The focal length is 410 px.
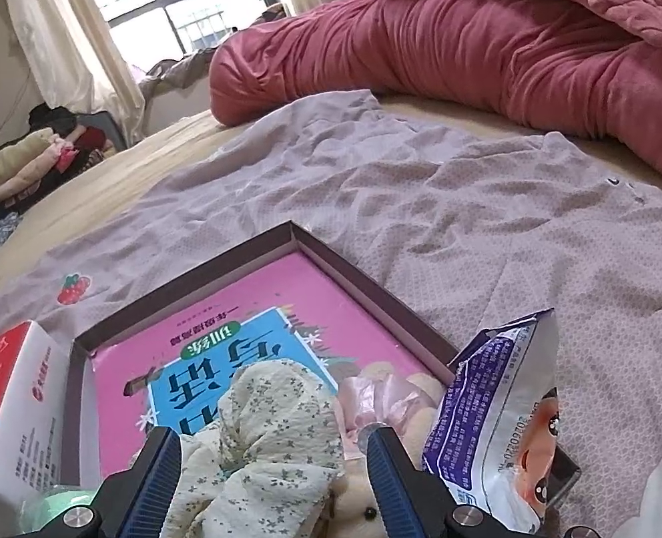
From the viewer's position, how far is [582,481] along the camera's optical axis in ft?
0.46

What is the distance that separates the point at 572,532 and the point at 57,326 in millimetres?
511

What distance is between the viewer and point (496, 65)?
1.611ft

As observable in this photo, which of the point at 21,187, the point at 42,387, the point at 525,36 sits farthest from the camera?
the point at 21,187

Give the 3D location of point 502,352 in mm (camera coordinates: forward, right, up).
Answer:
(127, 58, -26)

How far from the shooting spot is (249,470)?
12.7cm

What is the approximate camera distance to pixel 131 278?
44.2 cm

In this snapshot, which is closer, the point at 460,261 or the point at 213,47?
the point at 460,261

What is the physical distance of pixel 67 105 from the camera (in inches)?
83.79

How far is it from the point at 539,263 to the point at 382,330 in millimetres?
120

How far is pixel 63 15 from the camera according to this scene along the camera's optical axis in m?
1.88

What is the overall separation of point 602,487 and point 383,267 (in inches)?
8.46

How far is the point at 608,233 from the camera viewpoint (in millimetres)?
263

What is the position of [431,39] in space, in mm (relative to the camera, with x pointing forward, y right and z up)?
(580, 170, 374)

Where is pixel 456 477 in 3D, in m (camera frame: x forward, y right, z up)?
(0.116, 0.042, -0.065)

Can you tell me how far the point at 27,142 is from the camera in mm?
1487

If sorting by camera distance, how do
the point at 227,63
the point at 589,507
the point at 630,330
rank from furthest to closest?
the point at 227,63 > the point at 630,330 > the point at 589,507

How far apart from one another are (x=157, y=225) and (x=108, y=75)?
2.39 m

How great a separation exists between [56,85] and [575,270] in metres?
2.89

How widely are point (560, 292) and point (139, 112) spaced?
270.3cm

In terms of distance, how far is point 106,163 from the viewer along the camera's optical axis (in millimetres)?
1496

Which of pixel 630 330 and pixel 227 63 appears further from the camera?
pixel 227 63
